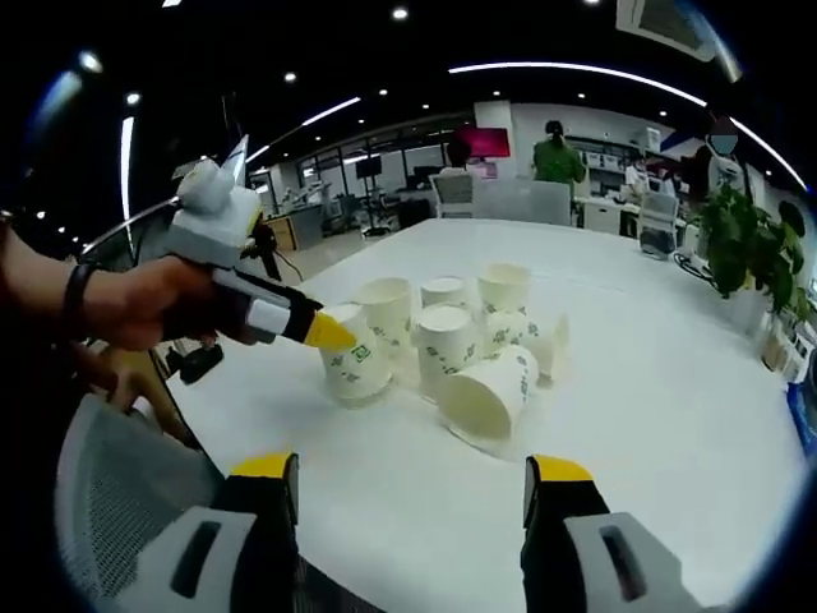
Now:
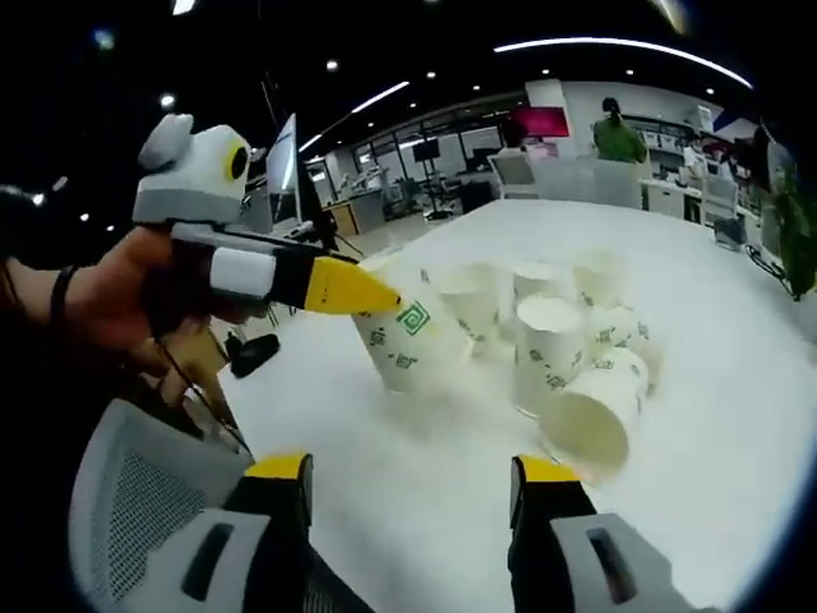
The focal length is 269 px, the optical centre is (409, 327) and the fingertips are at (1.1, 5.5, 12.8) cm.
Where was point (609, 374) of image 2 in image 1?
[494, 364]
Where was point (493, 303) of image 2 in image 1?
[405, 313]
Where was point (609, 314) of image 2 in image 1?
[505, 317]
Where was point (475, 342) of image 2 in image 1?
[390, 346]
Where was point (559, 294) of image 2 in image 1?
[460, 302]
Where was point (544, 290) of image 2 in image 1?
[448, 300]
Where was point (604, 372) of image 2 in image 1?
[489, 362]
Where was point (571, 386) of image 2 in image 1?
[458, 373]
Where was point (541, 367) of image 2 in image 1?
[437, 360]
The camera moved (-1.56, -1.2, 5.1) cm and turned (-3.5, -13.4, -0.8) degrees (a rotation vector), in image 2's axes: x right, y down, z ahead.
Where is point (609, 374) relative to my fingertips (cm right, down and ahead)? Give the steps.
In image 1: (494, 364)
Lens distortion: too large to triangulate
Estimated depth: about 13.9 cm
Right of the camera: about 13.2 cm
Down from the camera: about 3.1 cm
Offset = (right, down, depth) - fingertips = (13.2, 3.1, 13.9) - (1.1, 5.5, 12.8) = (12.1, -2.4, 1.1) cm
Between the fingers? no
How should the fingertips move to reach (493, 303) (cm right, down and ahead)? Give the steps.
In image 1: (405, 313)
Lens distortion: too large to triangulate
Estimated depth: about 25.3 cm
Right of the camera: about 8.2 cm
Down from the camera: about -2.3 cm
Offset = (right, down, depth) - fingertips = (8.2, -2.3, 25.3) - (1.1, 5.5, 12.8) = (7.1, -7.8, 12.5) cm
Between the fingers? no
